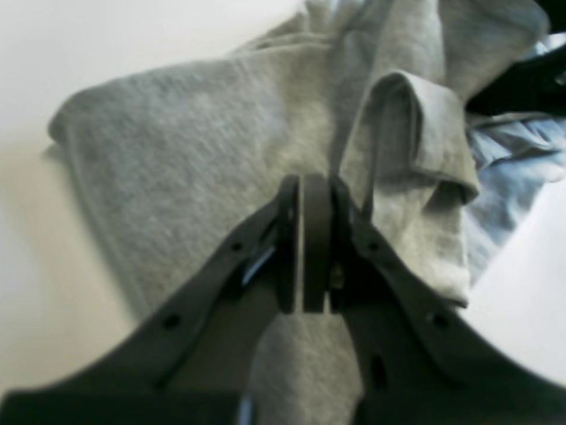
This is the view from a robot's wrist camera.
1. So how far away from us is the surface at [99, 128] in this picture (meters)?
~0.155 m
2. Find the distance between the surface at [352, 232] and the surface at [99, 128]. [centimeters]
~13.2 cm
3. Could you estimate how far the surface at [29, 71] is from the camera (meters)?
~0.169 m
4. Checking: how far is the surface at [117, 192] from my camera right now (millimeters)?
~152 mm
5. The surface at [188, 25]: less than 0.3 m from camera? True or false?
true
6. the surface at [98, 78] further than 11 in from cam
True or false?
false
